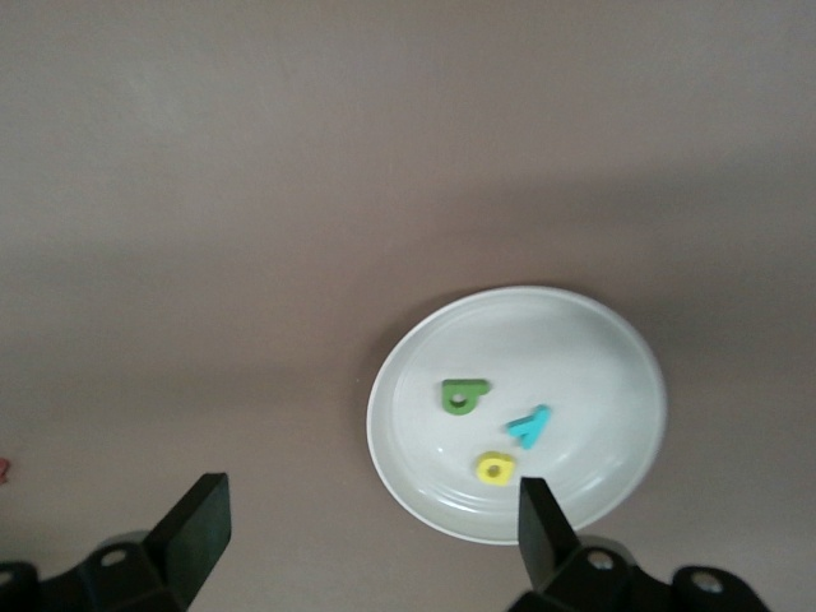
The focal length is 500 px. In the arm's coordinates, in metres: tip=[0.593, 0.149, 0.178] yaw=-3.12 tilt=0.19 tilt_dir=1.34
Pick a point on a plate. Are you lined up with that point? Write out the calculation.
Plate: pixel (598, 332)
Spot straight below the gripper: (404, 318)
Gap right in the picture ~ 0.127 m
Gap up in the picture ~ -0.006 m
Picture right, in the arm's axes = (cos(yaw), sin(yaw)) = (cos(-3.12), sin(-3.12)) = (-1.000, -0.022)
Picture up, in the arm's axes = (-sin(yaw), cos(yaw)) = (0.022, -1.000)
Move = gap right * picture right + gap up * picture up = 0.127 * (-1.000, -0.022) + (-0.006) * (0.022, -1.000) = (-0.127, 0.003) m
Goal = tip + move = (0.593, 0.149) + (-0.127, 0.003) = (0.466, 0.152) m
Length of the move = sqrt((-0.127)**2 + 0.003**2) = 0.127 m
Lined up (within 0.02 m)? 0.127 >= 0.02, so no
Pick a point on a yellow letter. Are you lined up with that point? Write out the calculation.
Yellow letter: pixel (495, 469)
Spot straight below the gripper: (404, 318)
Gap right in the picture ~ 0.065 m
Gap up in the picture ~ -0.118 m
Picture right, in the arm's axes = (cos(yaw), sin(yaw)) = (cos(-3.12), sin(-3.12)) = (-1.000, -0.022)
Picture up, in the arm's axes = (-sin(yaw), cos(yaw)) = (0.022, -1.000)
Move = gap right * picture right + gap up * picture up = 0.065 * (-1.000, -0.022) + (-0.118) * (0.022, -1.000) = (-0.068, 0.117) m
Goal = tip + move = (0.593, 0.149) + (-0.068, 0.117) = (0.525, 0.266) m
Length of the move = sqrt((-0.068)**2 + 0.117**2) = 0.135 m
Lined up (within 0.02 m)? 0.135 >= 0.02, so no
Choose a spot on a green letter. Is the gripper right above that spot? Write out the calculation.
Green letter: pixel (463, 397)
Spot straight below the gripper: (404, 318)
Gap right in the picture ~ 0.040 m
Gap up in the picture ~ -0.057 m
Picture right, in the arm's axes = (cos(yaw), sin(yaw)) = (cos(-3.12), sin(-3.12)) = (-1.000, -0.022)
Picture up, in the arm's axes = (-sin(yaw), cos(yaw)) = (0.022, -1.000)
Move = gap right * picture right + gap up * picture up = 0.040 * (-1.000, -0.022) + (-0.057) * (0.022, -1.000) = (-0.041, 0.056) m
Goal = tip + move = (0.593, 0.149) + (-0.041, 0.056) = (0.552, 0.205) m
Length of the move = sqrt((-0.041)**2 + 0.056**2) = 0.069 m
Lined up (within 0.02 m)? 0.069 >= 0.02, so no
